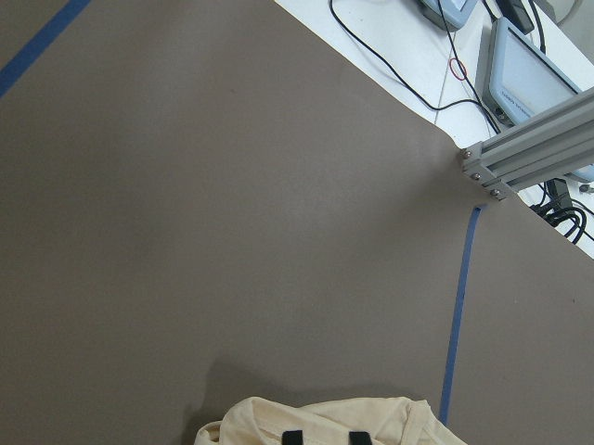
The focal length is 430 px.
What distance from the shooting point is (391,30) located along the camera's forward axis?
65.9cm

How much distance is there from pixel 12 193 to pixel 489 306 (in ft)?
1.362

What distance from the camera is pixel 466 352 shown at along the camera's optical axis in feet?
1.307

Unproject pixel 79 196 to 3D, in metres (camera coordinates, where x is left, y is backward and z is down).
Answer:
(0.134, -0.265, -0.018)

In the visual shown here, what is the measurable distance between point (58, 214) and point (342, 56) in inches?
11.72

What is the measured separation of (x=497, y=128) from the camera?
732 mm

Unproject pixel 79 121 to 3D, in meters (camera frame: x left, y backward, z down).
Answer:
(0.140, -0.277, -0.066)

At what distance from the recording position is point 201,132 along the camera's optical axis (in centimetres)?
32.1

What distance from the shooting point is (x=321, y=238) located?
350 millimetres

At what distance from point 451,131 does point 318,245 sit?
0.421 meters

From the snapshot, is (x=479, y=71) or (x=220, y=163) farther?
(x=479, y=71)

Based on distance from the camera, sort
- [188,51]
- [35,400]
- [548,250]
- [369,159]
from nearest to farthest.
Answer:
[35,400] → [188,51] → [369,159] → [548,250]

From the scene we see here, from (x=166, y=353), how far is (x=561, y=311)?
17.82 inches

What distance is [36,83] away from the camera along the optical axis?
270 mm

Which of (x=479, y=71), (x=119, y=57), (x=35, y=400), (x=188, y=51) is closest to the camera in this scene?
(x=35, y=400)

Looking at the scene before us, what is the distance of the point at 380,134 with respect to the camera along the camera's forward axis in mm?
421

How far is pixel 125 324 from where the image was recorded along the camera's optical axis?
0.845ft

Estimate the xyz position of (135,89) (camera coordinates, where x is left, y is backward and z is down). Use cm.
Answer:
(11.4, -30.3, -9.5)

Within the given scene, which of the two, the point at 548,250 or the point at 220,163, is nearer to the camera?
the point at 220,163

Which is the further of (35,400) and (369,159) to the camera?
(369,159)

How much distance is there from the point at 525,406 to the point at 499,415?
0.138ft

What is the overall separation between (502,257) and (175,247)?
0.353m

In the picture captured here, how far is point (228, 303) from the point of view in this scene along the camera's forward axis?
29.4 centimetres
